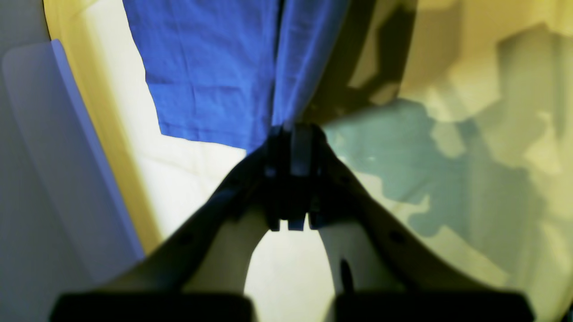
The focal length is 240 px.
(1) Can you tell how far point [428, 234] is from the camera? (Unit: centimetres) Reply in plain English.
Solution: 19.9 centimeters, roughly.
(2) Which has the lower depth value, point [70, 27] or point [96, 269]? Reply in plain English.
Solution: Point [70, 27] is the nearer one.
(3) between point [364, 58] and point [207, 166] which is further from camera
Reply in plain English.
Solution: Point [207, 166] is deeper.
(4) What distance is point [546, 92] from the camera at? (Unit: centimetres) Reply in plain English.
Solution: Around 12.9 centimeters.
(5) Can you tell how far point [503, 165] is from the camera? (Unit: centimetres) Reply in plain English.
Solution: 15.4 centimeters.
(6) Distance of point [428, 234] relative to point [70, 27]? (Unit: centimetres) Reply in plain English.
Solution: About 51.0 centimeters, straight-line.
